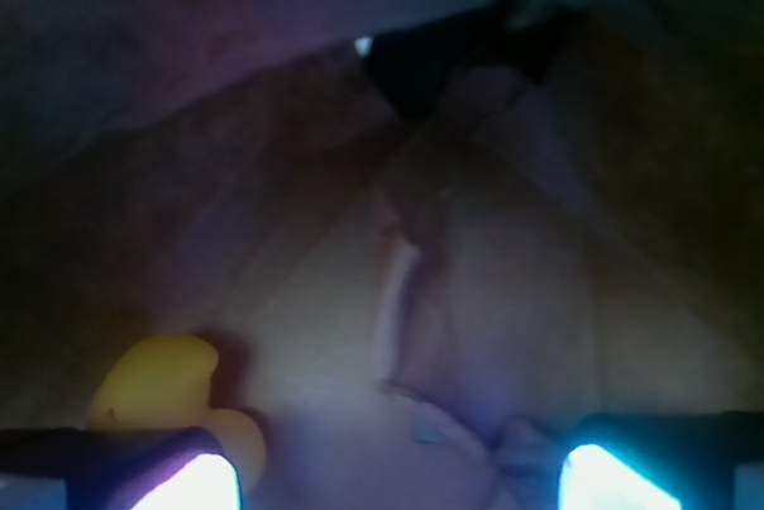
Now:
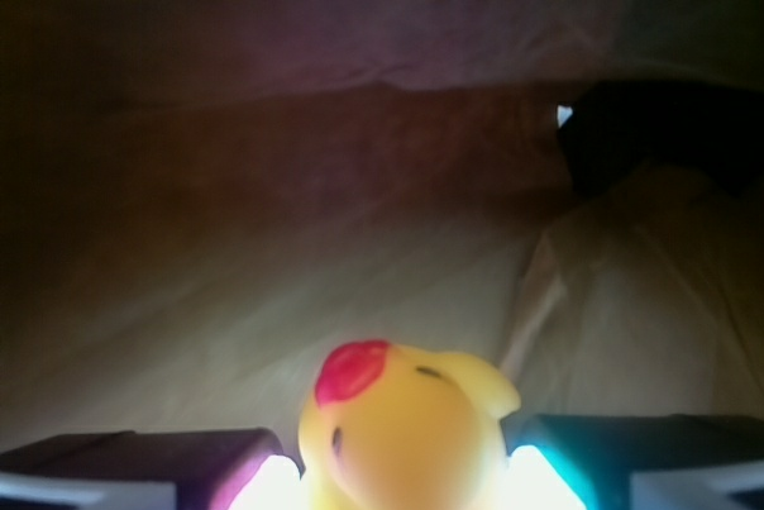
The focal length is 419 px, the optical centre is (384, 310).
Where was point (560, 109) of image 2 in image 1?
[357, 42]
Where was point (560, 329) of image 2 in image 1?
[430, 266]
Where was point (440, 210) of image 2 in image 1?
[279, 187]
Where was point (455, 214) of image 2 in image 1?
[295, 185]
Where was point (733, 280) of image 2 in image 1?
[580, 163]
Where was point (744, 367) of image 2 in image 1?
[614, 243]
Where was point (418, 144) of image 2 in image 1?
[225, 132]
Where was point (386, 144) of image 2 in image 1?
[192, 145]
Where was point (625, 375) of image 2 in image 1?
[502, 288]
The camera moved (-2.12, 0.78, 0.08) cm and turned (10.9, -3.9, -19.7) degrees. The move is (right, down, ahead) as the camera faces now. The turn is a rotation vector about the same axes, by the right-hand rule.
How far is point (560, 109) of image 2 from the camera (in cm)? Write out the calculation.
In image 1: (357, 42)
Lens distortion: too large to triangulate
Estimated depth ≈ 8.4 cm
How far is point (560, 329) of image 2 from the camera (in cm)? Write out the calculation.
In image 1: (430, 266)
Lens distortion: small
Corrected for the turn = (430, 266) rotated by (-10.9, 3.9, 19.7) degrees = (457, 368)
Parallax in x = 457 − 560 = -103 px
Pixels from centre = 457 − 384 = 73 px
Depth = (focal length × move right − pixels from centre × move ahead) ÷ parallax = (419 × (-2.12) − 73 × 0.08) ÷ (-103) = (-888.28 − 5.84) ÷ (-103) = -894.12 ÷ (-103) = 8.7 cm
